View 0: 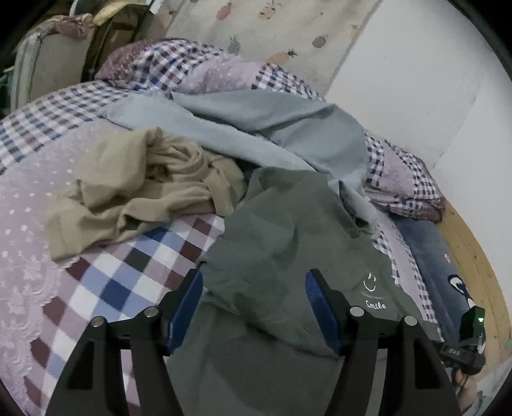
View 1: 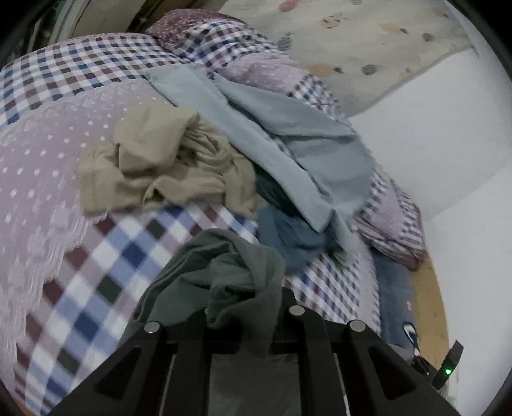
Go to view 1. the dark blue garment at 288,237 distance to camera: 367 mm.
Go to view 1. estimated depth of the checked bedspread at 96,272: 144 mm.
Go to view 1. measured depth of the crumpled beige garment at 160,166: 232 mm.
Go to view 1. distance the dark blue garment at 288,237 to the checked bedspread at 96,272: 316 mm.
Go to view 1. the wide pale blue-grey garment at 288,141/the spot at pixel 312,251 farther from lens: The wide pale blue-grey garment at 288,141.
